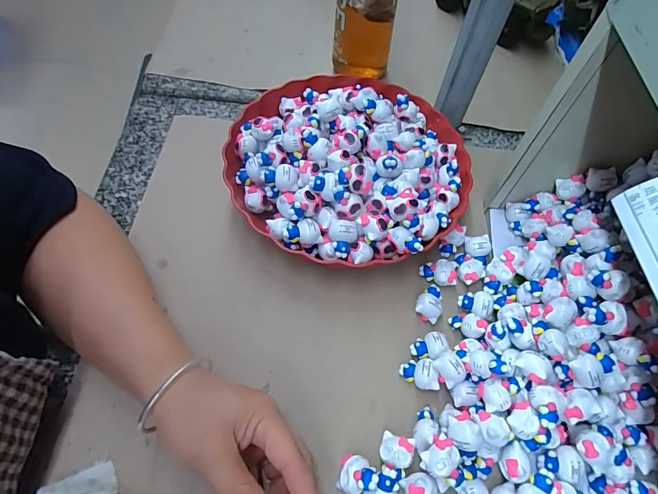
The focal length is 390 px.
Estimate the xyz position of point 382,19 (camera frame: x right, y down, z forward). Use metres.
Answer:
(0.064, -0.269, 0.462)

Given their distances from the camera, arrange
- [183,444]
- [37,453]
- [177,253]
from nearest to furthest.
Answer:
[183,444] → [37,453] → [177,253]

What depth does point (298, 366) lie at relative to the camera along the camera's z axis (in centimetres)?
34.4

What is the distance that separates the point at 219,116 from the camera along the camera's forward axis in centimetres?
48.8

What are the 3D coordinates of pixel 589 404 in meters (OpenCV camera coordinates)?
(0.192, 0.116, 0.276)

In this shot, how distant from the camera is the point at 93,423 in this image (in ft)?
1.03

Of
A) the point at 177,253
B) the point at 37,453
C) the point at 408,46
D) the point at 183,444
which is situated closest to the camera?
the point at 183,444

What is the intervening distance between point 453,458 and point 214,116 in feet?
1.43

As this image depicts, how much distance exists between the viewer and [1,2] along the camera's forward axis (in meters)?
1.89

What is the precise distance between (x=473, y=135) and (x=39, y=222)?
0.45 metres

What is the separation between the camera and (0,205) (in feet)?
0.88

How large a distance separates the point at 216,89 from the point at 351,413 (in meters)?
0.41

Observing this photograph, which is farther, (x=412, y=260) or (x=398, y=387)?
(x=412, y=260)

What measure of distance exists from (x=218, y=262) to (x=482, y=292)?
0.25 metres

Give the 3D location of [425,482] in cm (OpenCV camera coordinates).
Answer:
(6.9, 16.8, 27.7)

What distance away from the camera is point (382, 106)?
40.4 cm

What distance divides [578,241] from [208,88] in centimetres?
44.7

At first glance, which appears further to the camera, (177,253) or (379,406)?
(177,253)

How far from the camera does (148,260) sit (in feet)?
1.25

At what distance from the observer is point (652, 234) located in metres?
0.13

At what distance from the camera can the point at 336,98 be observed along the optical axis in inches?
15.30

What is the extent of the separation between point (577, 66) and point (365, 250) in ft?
0.70

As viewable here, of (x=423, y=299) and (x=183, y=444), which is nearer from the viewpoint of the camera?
(x=183, y=444)
